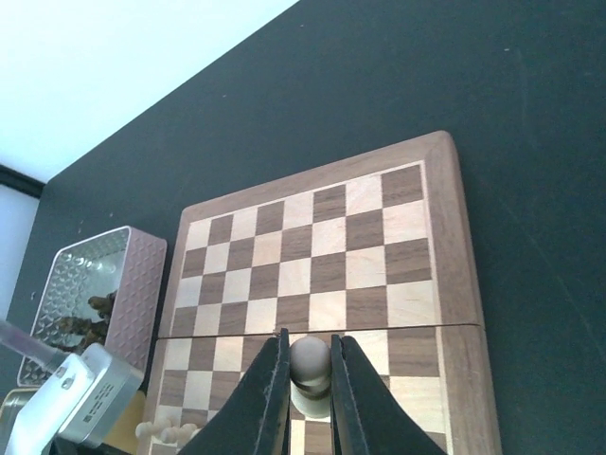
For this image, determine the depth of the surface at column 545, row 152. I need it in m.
0.252 m
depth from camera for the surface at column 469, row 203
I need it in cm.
26.8 cm
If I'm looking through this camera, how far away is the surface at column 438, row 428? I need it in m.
0.205 m
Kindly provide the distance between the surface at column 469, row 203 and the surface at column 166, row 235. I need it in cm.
34.7 cm
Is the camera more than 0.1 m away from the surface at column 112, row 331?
Yes
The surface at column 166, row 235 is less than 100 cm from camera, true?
Yes
